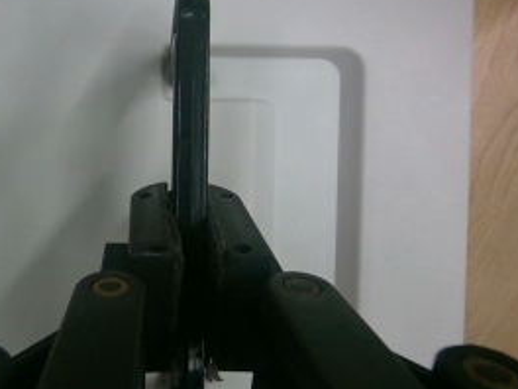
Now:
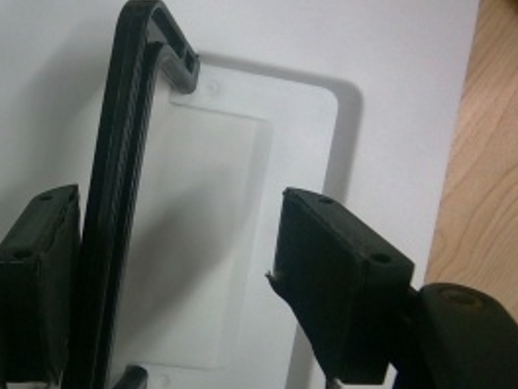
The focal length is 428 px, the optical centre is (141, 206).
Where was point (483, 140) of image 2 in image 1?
[478, 84]
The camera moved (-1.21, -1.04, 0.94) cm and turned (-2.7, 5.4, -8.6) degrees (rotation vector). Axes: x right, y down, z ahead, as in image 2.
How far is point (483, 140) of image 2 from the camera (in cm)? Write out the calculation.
Match in image 1: (478, 84)
Lens distortion: small
Without the rotation = (478, 84) rotated by (2.7, -5.4, 8.6) degrees = (435, 117)
Disparity in x = 435 − 483 = -48 px
Pixels from centre = 435 − 141 = 294 px
Depth = (focal length × move right − pixels from centre × move ahead) / disparity = (428 × (-1.21) − 294 × 0.94) / (-48) = (-517.88 − 276.36) / (-48) = -794.24 / (-48) = 16.5 cm
